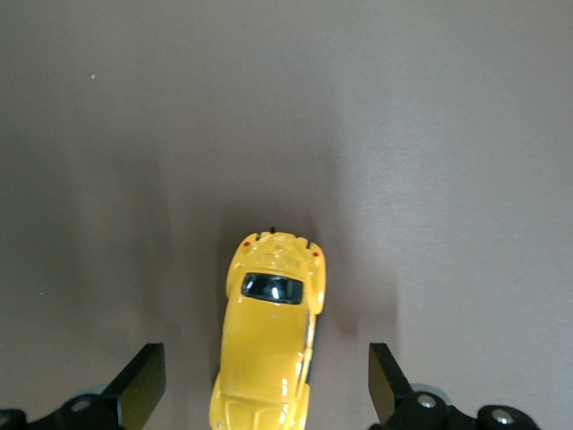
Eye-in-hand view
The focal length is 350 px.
[request] Q: lateral offset of the yellow beetle car from the end effector's fingertips. Answer in millimeters.
[reply] right 4
[request] which way in the cam pic up or down so the jaws face the yellow beetle car
[reply] up
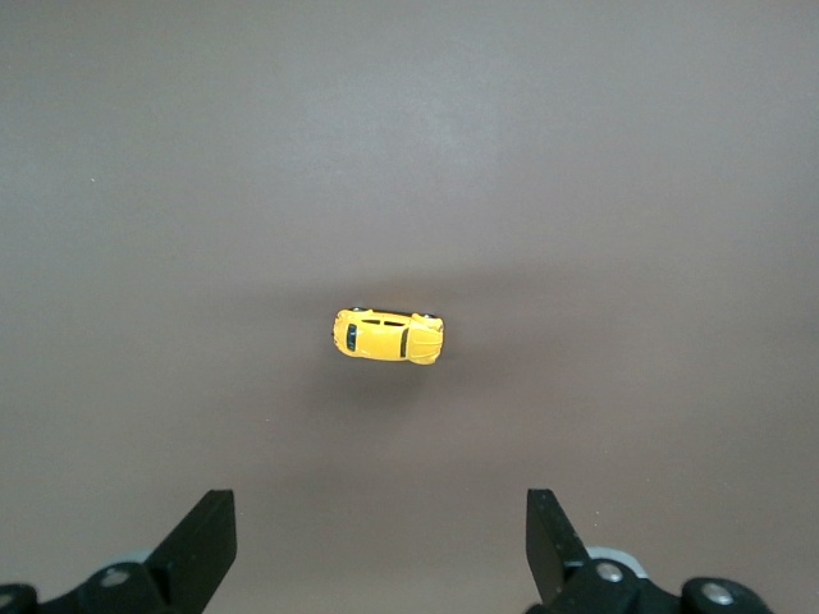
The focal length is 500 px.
[request] Q: lateral offset of the yellow beetle car from the end effector's fingertips. Answer in millimeters.
[reply] left 35
[request] which way in the cam pic up or down so the jaws face the yellow beetle car
[reply] up
